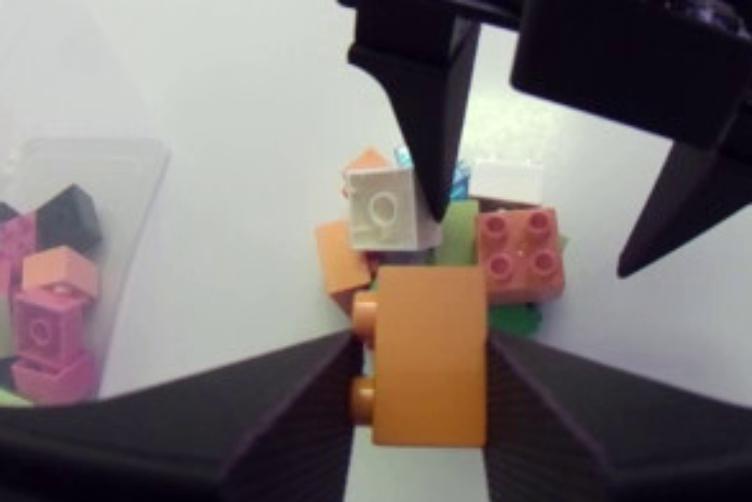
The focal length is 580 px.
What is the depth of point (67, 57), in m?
0.213
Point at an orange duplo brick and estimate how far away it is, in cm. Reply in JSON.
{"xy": [420, 318], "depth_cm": 10.0}
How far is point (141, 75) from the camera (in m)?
0.350
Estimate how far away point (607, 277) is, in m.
0.253
